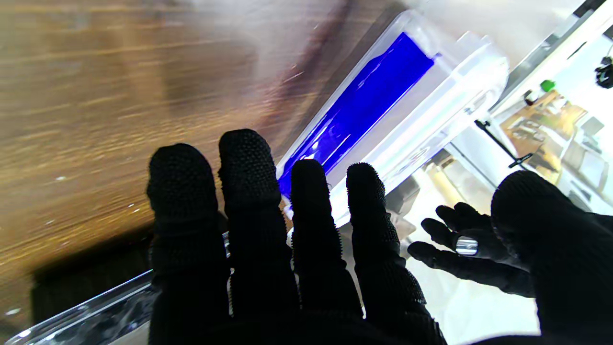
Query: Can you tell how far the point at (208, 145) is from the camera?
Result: About 164 mm.
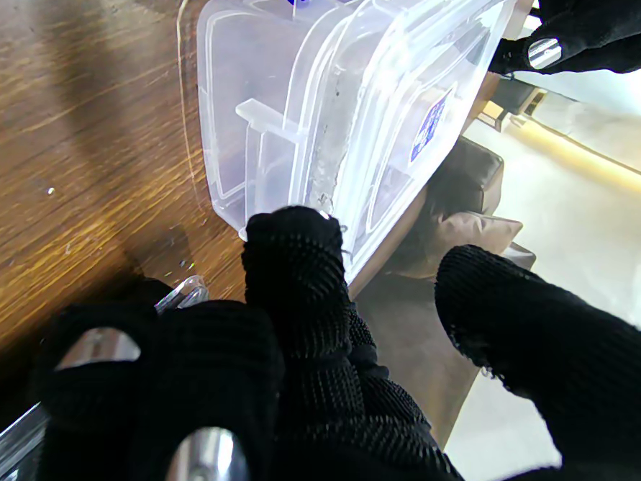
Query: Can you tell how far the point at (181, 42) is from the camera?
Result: About 148 mm.
